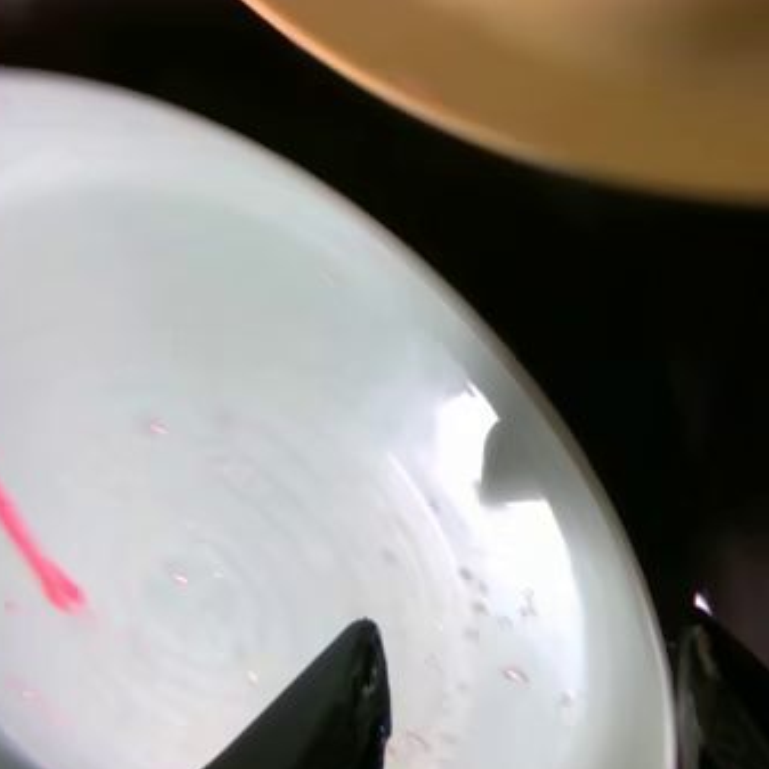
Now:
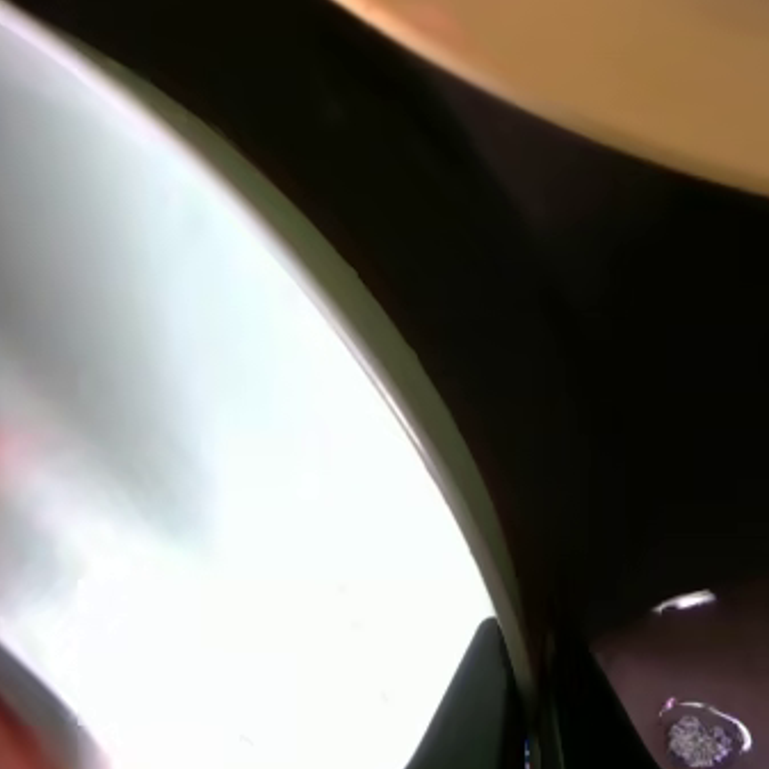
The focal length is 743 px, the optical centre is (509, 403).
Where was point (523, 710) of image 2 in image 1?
on the gripper
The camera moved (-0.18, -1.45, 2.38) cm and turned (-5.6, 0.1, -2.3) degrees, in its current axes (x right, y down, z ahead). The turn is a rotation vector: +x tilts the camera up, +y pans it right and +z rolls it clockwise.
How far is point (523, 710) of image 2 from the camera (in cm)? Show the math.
In image 1: it moves with the camera, so can't triangulate
Estimated depth ≈ 7.5 cm
